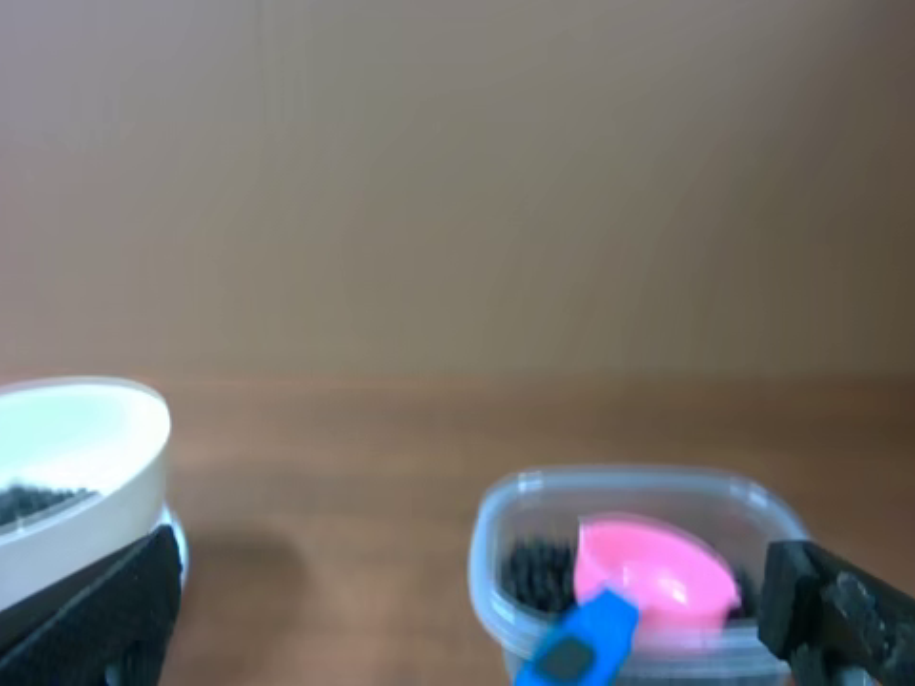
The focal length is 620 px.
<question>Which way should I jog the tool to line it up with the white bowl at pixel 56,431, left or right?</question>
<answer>left</answer>
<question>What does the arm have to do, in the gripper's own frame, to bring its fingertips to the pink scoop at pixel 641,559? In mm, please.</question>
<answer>82mm right, 162mm down, 171mm forward</answer>
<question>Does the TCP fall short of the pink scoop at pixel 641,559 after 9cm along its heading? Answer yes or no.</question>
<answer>yes</answer>
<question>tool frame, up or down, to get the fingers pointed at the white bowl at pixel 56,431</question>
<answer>down</answer>
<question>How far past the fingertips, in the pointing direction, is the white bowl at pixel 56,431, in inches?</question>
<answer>roughly 10.0in</answer>
